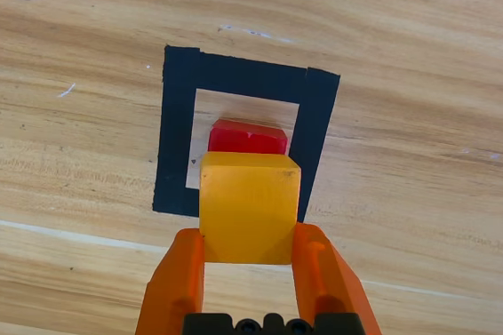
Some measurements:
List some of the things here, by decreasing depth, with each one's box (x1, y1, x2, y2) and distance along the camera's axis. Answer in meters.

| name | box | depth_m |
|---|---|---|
| black tape square | [153, 46, 339, 222] | 0.204 |
| red block | [208, 119, 287, 155] | 0.182 |

